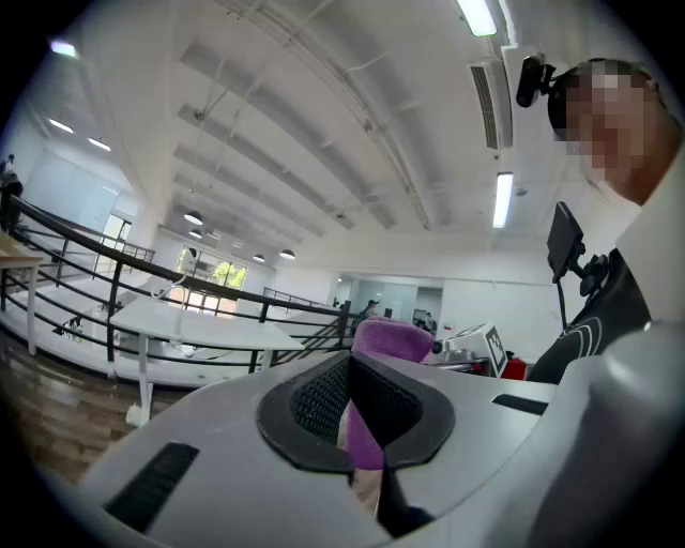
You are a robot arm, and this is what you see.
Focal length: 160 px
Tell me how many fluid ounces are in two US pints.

32 fluid ounces

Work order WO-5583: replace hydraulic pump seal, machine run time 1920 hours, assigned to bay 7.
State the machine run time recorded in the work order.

The recorded machine run time is 1920 hours.

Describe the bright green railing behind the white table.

The railing behind the white table is black, not bright green.

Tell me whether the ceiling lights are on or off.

The ceiling lights are on.

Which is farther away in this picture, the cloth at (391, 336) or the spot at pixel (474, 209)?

spot at pixel (474, 209)

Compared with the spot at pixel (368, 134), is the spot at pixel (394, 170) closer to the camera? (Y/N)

N

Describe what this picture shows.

A fisheye view from a gripper holding something purple in its dark jaws, inside a bright white room with a railing, white tables, and a person with a blurred face at the right.

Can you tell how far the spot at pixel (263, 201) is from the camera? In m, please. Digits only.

4.56

